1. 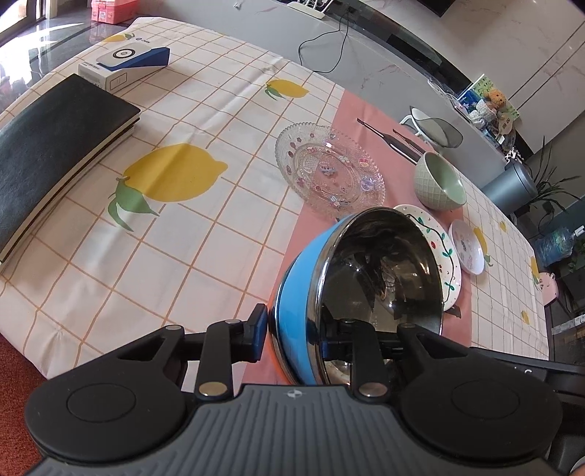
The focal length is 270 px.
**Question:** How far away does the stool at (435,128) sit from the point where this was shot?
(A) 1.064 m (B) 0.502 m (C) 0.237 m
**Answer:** (A)

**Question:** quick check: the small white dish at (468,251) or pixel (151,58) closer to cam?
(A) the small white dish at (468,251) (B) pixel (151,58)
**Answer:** (B)

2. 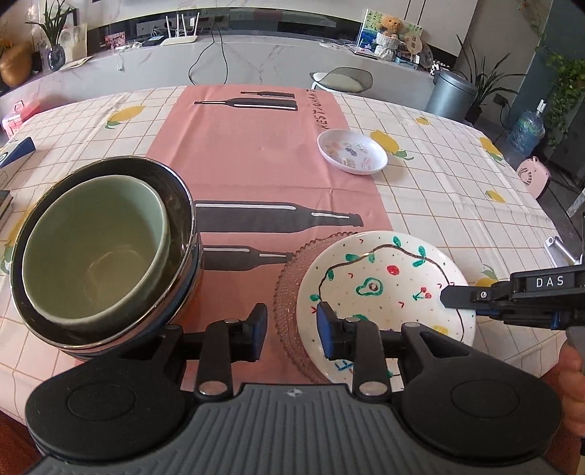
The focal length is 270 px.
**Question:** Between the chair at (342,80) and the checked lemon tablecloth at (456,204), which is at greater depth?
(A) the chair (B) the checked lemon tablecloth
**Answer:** (A)

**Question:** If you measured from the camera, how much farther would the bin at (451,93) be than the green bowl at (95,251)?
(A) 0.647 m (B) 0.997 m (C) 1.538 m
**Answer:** (B)

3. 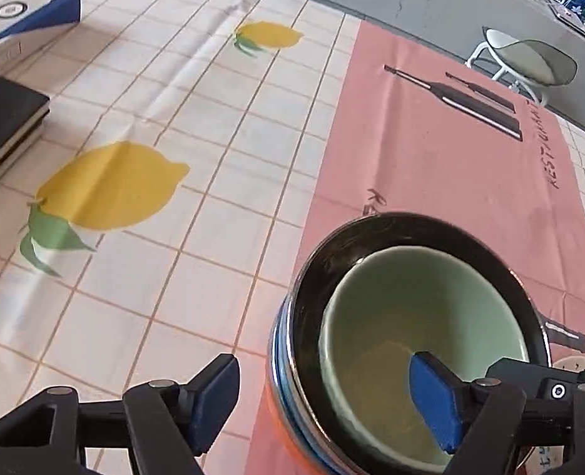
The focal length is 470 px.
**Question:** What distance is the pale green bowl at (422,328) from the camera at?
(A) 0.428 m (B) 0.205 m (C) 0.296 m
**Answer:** (B)

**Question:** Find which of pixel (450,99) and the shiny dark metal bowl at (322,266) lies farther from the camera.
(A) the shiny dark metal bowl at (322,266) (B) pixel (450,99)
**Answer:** (B)

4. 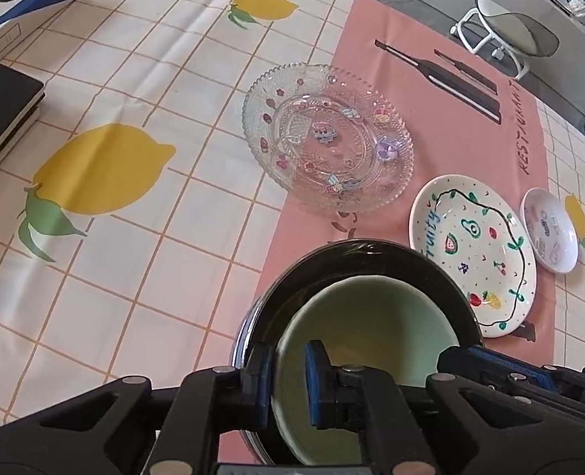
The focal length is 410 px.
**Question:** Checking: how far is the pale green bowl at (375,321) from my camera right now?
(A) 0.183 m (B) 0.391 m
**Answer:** (A)

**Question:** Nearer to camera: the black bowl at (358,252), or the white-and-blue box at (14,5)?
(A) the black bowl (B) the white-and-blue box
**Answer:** (A)

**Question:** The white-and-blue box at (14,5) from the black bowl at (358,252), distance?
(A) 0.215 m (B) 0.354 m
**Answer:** (B)

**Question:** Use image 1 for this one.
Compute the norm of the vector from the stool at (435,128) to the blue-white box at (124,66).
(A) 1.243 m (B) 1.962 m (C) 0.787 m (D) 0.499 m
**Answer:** (A)

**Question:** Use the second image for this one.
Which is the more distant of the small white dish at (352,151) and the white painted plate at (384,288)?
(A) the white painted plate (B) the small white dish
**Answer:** (B)

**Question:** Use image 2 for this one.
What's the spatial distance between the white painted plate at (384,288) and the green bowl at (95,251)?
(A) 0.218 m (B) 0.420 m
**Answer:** (A)

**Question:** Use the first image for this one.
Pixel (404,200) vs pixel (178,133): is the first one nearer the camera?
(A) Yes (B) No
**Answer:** (B)

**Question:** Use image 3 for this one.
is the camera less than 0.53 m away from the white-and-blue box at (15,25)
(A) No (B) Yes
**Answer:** (B)

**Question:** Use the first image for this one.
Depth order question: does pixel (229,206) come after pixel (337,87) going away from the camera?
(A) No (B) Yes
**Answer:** (A)

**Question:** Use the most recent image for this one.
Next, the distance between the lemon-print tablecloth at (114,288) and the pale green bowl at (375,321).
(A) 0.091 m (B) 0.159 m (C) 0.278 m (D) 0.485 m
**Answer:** (B)

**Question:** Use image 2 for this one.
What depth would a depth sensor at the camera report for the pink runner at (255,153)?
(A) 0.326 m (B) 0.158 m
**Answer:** (A)

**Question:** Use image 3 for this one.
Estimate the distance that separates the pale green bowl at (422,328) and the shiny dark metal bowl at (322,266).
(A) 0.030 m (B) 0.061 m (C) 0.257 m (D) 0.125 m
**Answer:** (B)

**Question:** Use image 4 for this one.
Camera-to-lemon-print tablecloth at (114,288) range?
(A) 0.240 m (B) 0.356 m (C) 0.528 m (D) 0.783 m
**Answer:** (A)

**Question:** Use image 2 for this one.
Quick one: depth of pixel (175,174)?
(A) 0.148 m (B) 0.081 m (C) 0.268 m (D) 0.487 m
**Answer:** (A)

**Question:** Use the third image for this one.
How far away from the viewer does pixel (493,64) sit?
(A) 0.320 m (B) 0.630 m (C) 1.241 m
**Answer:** (C)

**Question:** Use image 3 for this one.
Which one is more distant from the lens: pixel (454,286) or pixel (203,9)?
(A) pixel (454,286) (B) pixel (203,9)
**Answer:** (B)

